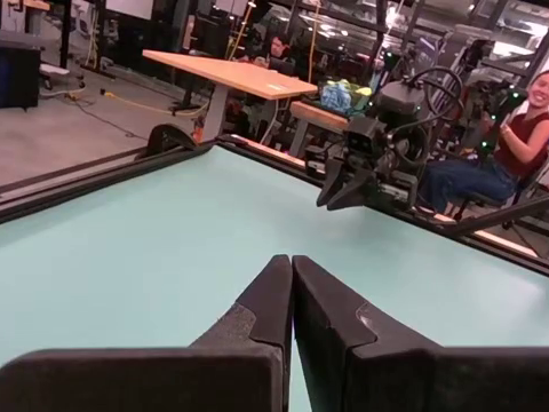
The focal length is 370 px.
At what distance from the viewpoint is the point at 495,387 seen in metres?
0.037

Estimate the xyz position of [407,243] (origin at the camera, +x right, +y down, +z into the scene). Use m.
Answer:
(0.238, 0.067, 0.677)

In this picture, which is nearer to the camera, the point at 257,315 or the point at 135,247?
the point at 257,315

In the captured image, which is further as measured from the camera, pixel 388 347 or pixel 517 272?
pixel 517 272

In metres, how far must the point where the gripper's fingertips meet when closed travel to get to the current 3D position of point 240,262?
0.358

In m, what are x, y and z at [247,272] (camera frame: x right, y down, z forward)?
(-0.033, 0.081, 0.447)

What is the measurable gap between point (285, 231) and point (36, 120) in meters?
3.130

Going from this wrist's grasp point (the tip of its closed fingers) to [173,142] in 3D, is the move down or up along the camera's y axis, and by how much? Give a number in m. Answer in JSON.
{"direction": "up", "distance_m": 0.143}

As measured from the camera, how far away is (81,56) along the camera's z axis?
11.630ft

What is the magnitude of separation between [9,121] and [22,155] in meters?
0.669

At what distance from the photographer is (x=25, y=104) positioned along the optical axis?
2.917 m

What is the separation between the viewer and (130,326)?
0.306 metres

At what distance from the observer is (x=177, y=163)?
2.300 feet

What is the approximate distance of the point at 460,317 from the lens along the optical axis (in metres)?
0.501

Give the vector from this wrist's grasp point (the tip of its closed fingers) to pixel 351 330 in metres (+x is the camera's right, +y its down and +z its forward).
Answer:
(0.009, 0.001, -0.046)

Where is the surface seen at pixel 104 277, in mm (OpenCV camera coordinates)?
(-166, 70, 352)

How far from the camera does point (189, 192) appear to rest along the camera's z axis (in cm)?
60.3

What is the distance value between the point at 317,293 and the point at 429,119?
57.7 cm

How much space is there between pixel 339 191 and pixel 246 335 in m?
0.509

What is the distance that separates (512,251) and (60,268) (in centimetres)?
78.4

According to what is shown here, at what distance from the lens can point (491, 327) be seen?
0.500 meters

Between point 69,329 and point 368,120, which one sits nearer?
point 69,329

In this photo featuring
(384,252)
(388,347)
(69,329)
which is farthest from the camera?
(384,252)

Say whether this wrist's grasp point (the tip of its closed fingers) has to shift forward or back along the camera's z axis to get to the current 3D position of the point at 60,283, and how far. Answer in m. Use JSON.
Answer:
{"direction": "forward", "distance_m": 0.213}

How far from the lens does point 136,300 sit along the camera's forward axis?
33.9 centimetres

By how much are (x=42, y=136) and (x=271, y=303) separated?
10.304 ft

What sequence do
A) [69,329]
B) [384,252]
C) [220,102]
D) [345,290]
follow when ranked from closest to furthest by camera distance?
[345,290] → [69,329] → [384,252] → [220,102]
